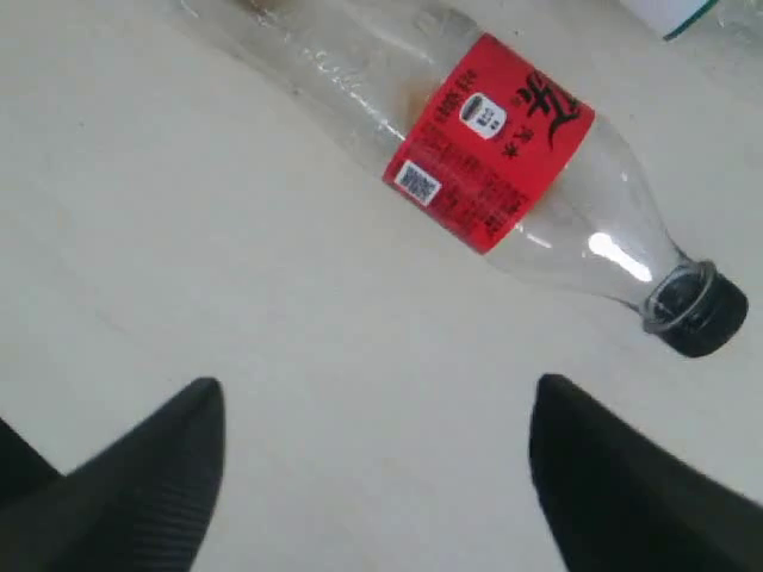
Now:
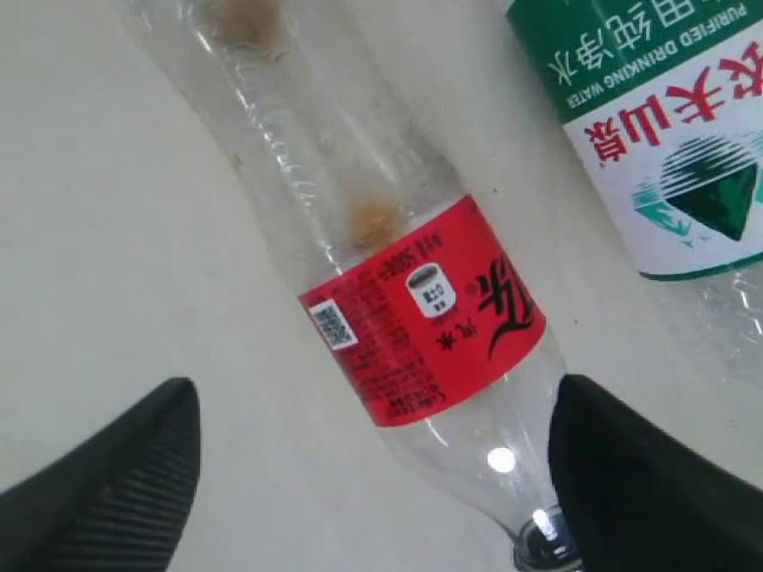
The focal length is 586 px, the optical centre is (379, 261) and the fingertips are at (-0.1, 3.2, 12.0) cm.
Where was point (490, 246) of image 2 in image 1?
[520, 65]
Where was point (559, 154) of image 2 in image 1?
out of view
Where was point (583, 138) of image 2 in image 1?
out of view
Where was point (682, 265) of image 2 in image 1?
[690, 8]
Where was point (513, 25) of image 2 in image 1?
out of view
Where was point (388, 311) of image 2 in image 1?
[454, 148]
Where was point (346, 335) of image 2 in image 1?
[430, 185]
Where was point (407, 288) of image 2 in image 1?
[462, 122]
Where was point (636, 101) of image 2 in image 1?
out of view
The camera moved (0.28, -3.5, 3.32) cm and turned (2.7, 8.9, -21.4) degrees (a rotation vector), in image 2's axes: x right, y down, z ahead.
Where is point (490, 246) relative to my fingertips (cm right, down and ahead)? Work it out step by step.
Match in image 1: (520, 65)
Lens distortion: small
With the camera's turn undone = (520, 65) rotated by (-2.7, -8.9, 21.4) degrees = (481, 146)
Parallax in y = 146 - 246 = -100 px
Pixels from centre = 146 - 261 = -115 px
Depth = (focal length * move down - pixels from centre * move ahead) / parallax = (586 * (-3.5) - (-115) * 3.32) / (-100) = (-2051 - (-381.8)) / (-100) = -1669.2 / (-100) = 16.7 cm
Right of the camera = (x - centre x) * depth / focal length = (490 - 379) * 16.7 / 586 = 3.2 cm
Down from the camera = (y - centre y) * depth / focal length = (246 - 261) * 16.7 / 586 = -0.4 cm
From the fingertips = (right, down, depth) - fingertips = (3.2, -0.4, 16.7) - (-0.1, 3.2, 12.0) = (3.3, -3.6, 4.7) cm
Between the fingers? no
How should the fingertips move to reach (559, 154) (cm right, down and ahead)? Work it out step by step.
Match in image 1: out of view, so can't triangulate
Depth ≈ 21.0 cm
Right of the camera = (x - centre x) * depth / focal length = (559 - 379) * 21.0 / 586 = 6.5 cm
Down from the camera = (y - centre y) * depth / focal length = (154 - 261) * 21.0 / 586 = -3.8 cm
From the fingertips = (right, down, depth) - fingertips = (6.5, -3.8, 21.0) - (-0.1, 3.2, 12.0) = (6.6, -7.0, 9.0) cm
Between the fingers? no
